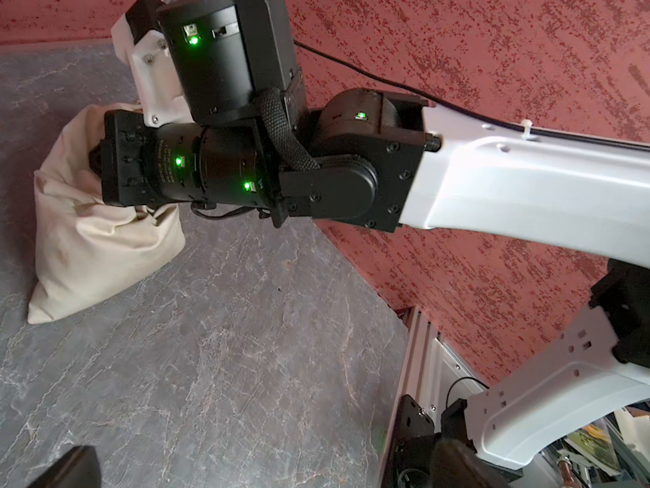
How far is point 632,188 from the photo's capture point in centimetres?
20.6

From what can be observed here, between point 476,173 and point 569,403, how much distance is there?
0.879 feet

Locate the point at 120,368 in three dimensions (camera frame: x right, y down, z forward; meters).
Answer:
(-0.203, 0.116, 0.312)

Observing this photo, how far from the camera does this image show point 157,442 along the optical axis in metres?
0.304

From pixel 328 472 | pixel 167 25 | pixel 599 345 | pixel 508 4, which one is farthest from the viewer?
pixel 508 4

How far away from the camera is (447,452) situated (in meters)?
0.093

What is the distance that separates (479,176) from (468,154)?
1.3 centimetres

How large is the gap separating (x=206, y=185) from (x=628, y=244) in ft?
0.825

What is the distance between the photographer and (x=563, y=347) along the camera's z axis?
13.95 inches

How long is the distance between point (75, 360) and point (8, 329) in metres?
0.061

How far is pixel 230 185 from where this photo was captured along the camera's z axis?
234 millimetres

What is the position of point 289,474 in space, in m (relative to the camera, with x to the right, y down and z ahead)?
(-0.043, 0.244, 0.384)

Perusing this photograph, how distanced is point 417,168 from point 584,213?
9.1 centimetres

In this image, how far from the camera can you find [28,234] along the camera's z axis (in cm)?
31.0

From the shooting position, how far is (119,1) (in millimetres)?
543

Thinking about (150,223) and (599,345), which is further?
(599,345)

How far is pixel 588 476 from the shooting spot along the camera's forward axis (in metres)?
0.918

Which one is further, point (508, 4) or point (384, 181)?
point (508, 4)

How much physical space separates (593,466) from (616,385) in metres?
0.786

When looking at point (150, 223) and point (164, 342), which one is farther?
point (164, 342)

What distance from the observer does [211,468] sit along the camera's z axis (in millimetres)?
328

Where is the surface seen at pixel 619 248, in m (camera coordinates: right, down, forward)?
(0.158, 0.003, 0.224)

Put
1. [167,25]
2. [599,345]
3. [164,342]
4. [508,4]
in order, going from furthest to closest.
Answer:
1. [508,4]
2. [164,342]
3. [599,345]
4. [167,25]
